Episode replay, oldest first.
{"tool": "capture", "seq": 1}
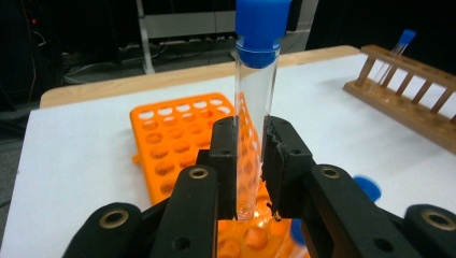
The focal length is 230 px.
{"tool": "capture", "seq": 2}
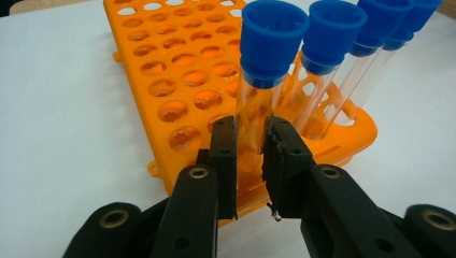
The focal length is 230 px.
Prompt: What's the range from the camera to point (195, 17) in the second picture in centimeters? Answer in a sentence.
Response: It's roughly 20.7 cm from the lens.

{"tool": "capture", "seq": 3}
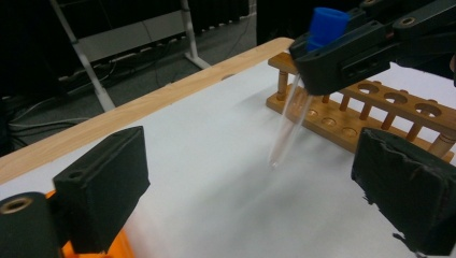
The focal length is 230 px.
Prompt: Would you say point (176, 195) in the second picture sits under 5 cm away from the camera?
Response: no

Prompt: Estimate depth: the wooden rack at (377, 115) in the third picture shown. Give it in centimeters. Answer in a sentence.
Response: I'd estimate 35.6 cm.

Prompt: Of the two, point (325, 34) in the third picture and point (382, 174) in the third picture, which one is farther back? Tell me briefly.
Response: Point (325, 34) in the third picture, by depth.

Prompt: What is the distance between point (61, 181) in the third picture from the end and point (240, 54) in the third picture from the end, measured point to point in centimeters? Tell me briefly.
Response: About 27.6 cm, straight-line.

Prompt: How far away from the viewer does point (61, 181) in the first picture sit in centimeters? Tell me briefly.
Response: About 25.3 cm.

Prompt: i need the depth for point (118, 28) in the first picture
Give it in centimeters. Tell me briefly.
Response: Estimated at 187.9 cm.

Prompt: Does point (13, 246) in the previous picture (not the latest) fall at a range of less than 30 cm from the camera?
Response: yes

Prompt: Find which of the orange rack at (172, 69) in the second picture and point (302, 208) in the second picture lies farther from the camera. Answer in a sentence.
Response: The orange rack at (172, 69) in the second picture is the more distant one.

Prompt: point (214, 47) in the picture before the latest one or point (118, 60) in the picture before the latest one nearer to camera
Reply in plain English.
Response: Point (214, 47) in the picture before the latest one, by the look of it.

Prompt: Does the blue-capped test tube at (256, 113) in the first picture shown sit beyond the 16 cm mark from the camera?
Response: no

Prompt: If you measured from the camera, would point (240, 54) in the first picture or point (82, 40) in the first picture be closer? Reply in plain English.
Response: Point (240, 54) in the first picture, by the look of it.

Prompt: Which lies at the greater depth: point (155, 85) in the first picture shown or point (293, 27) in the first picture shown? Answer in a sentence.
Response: Point (293, 27) in the first picture shown, it's more distant.

